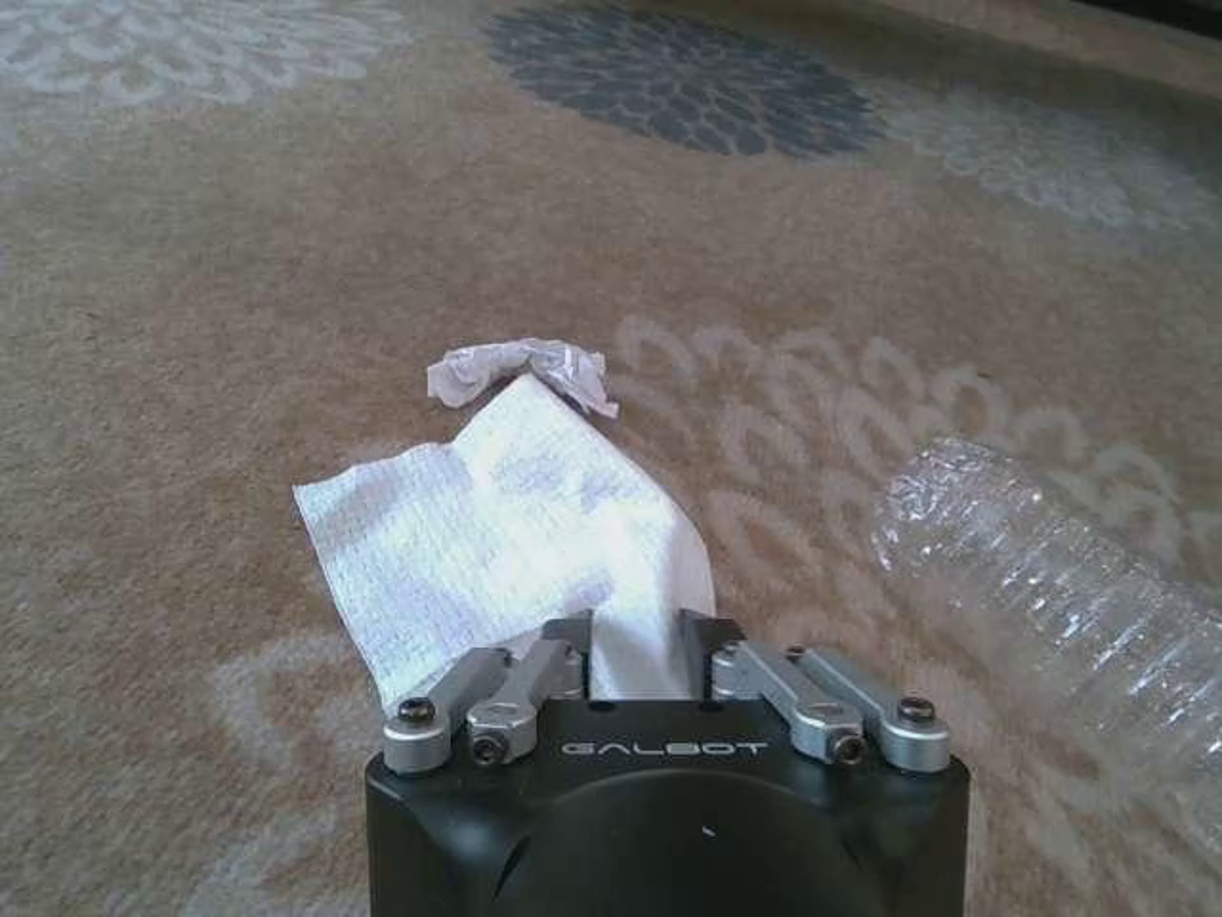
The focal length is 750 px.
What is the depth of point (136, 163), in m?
0.409
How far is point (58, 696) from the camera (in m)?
0.205
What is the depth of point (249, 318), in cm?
33.2
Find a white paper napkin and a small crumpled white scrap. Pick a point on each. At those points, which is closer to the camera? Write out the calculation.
White paper napkin: at (487, 537), depth ≈ 25.9 cm
Small crumpled white scrap: at (516, 362), depth ≈ 31.9 cm
Compare the depths: 25.9 < 31.9
Closer: white paper napkin
